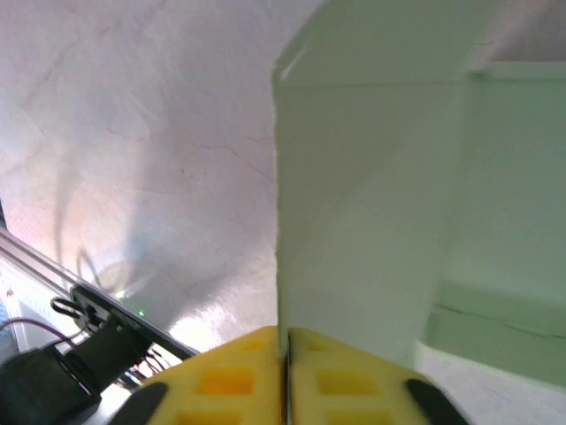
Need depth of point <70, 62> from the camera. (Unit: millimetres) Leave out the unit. 319
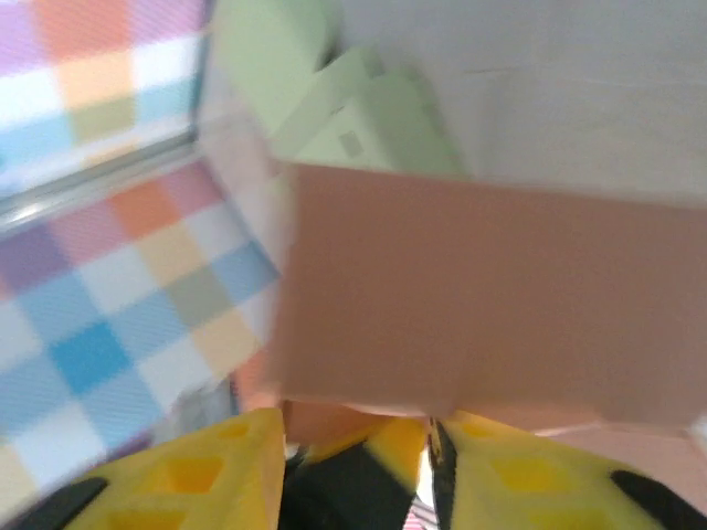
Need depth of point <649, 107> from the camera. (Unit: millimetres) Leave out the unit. 206
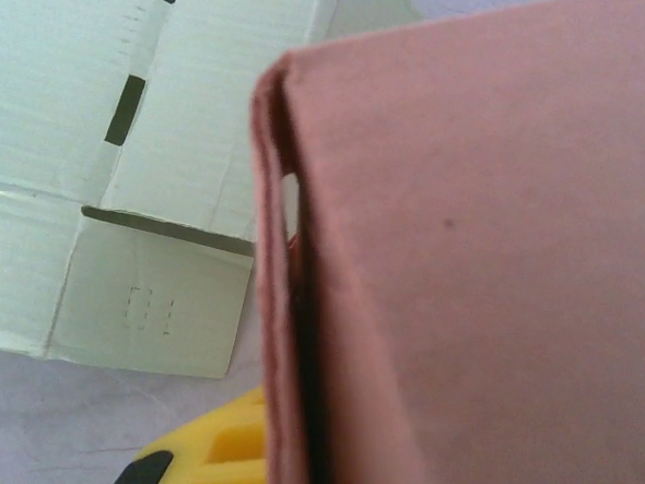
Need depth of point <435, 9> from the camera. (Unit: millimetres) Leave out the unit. 162
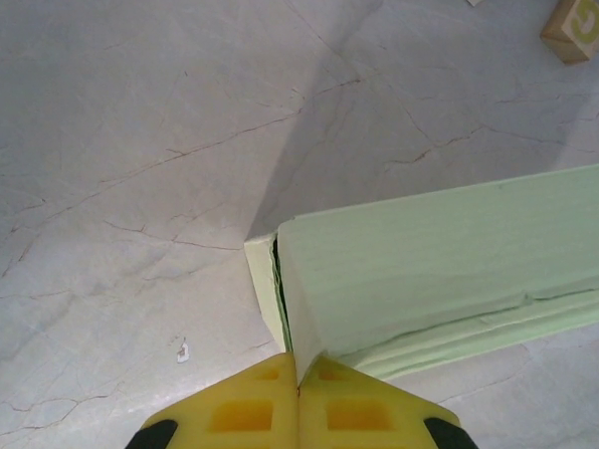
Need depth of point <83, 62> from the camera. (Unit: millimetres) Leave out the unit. 166
